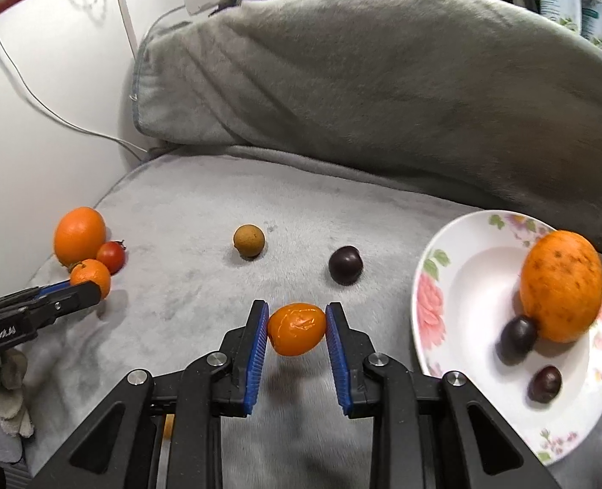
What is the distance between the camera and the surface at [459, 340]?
0.126 meters
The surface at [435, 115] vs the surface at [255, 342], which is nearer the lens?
The surface at [255, 342]
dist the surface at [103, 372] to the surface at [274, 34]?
0.316 meters
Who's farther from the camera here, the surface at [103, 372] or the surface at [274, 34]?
The surface at [274, 34]
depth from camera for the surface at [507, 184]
0.175 meters
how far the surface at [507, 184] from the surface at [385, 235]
0.127 meters
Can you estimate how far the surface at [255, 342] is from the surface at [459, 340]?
0.116 meters
